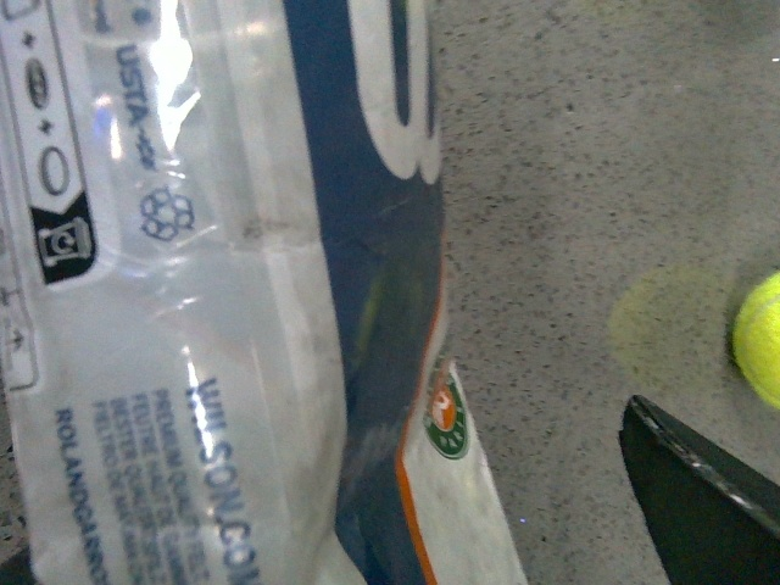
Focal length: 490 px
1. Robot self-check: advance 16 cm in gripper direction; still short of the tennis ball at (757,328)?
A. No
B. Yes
A
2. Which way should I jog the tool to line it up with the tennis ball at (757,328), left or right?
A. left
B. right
B
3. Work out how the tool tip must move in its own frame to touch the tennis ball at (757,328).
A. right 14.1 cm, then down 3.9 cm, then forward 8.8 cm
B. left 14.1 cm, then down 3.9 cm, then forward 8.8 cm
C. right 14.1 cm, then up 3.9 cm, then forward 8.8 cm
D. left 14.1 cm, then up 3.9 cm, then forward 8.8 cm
A
